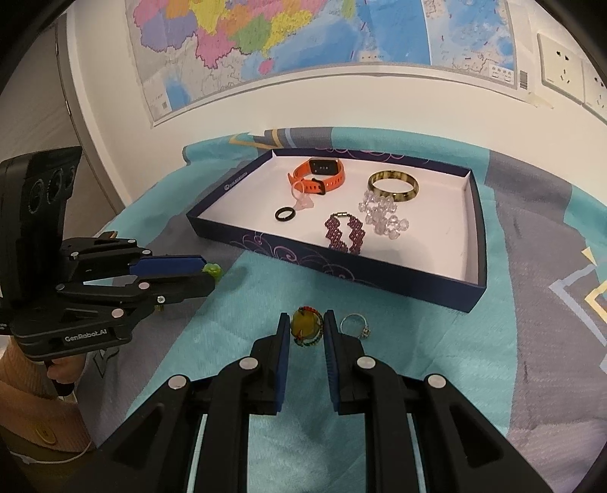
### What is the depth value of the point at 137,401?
5.0 inches.

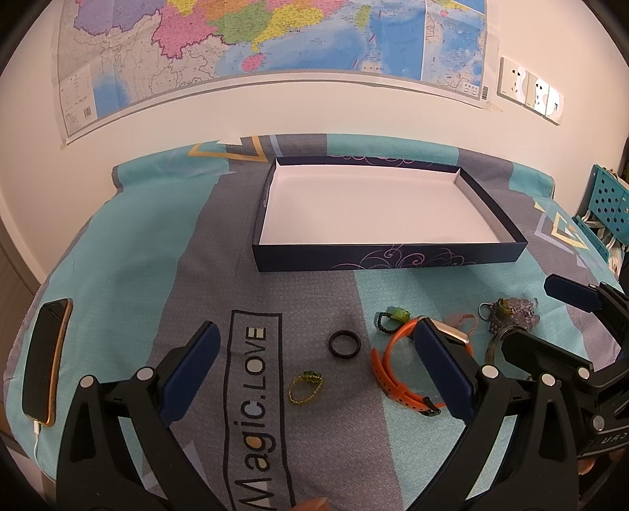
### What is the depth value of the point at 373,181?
12.8 inches.

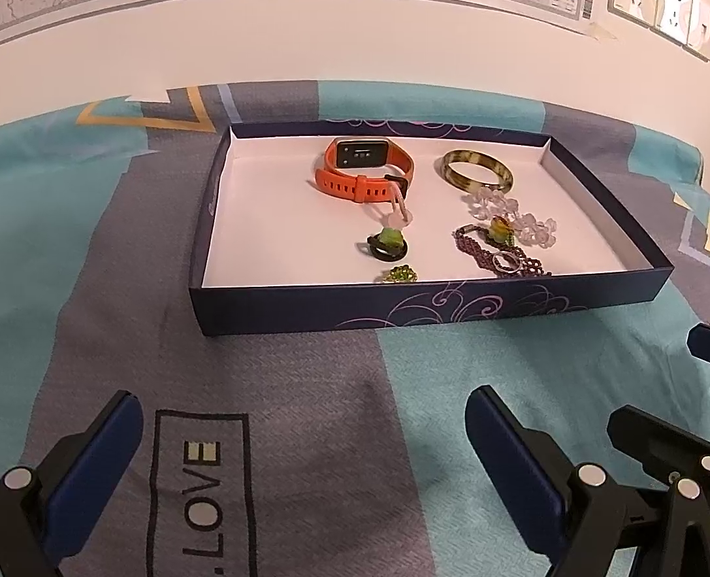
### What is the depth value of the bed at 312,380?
6.8 inches.

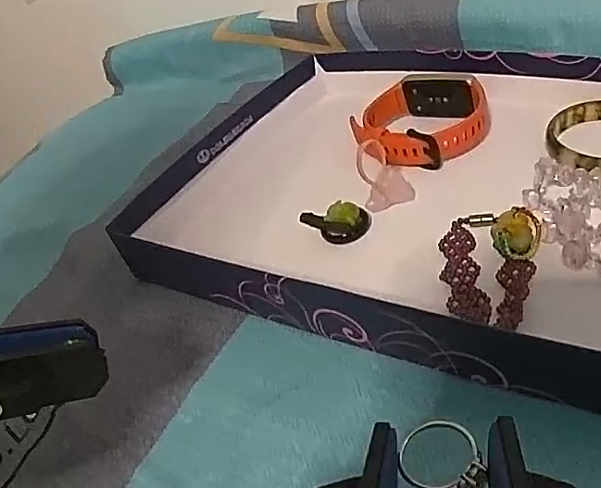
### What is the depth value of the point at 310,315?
8.0 inches.

